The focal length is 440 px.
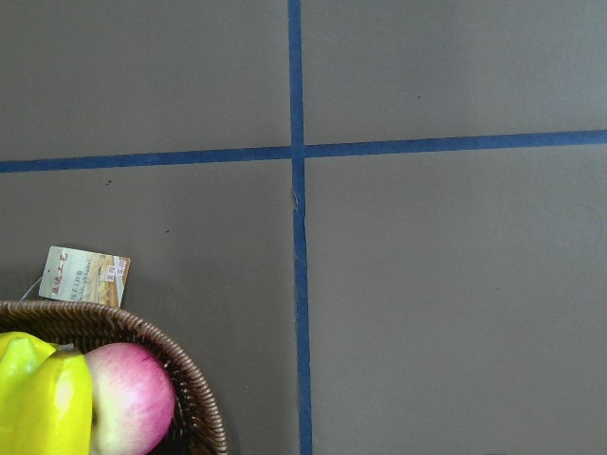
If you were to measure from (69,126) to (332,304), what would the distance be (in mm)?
266

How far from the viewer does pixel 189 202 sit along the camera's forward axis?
1.179 feet

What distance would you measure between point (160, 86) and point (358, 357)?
0.894ft

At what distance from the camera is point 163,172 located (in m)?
0.362

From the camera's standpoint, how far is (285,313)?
35.2 cm

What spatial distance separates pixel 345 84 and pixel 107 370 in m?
0.270

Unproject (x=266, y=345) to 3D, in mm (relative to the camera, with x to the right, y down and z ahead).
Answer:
(-31, 96, 353)

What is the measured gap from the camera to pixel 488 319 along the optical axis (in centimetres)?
33.6

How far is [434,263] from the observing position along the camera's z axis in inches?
13.39

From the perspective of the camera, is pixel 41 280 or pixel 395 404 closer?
pixel 395 404

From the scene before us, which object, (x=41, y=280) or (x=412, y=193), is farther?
(x=41, y=280)

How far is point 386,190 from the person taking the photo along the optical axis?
0.344 meters

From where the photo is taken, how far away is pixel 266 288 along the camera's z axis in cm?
35.3

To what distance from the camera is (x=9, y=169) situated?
1.231ft

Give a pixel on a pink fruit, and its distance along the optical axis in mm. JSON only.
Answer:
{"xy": [128, 399], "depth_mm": 285}

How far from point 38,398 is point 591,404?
0.380 m

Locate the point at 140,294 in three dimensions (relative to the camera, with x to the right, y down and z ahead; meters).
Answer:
(-0.135, 0.056, 0.363)
